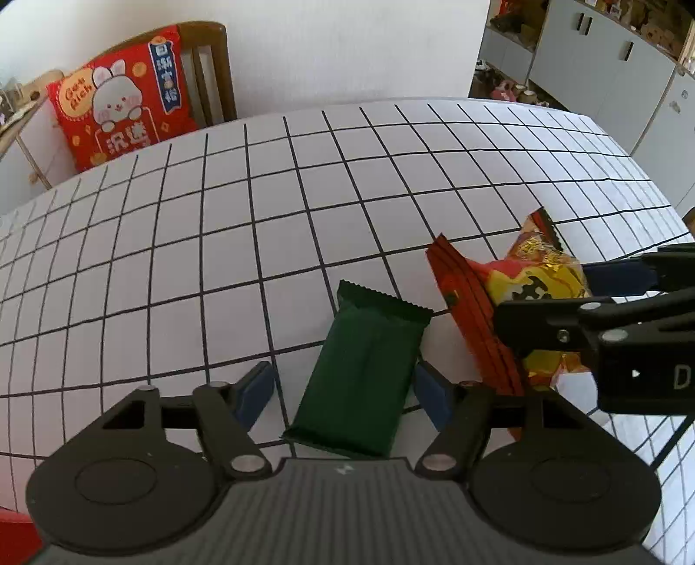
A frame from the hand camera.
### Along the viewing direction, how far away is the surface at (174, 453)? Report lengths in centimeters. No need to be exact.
About 6 centimeters from the camera.

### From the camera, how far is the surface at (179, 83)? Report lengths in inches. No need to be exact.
About 23 inches.

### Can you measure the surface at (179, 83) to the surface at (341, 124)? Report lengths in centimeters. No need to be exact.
Somewhere around 61 centimeters.

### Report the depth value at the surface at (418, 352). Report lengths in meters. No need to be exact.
0.16 meters.

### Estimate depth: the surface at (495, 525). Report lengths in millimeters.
Roughly 39 millimeters from the viewpoint.

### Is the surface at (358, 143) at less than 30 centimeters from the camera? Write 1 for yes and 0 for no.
1

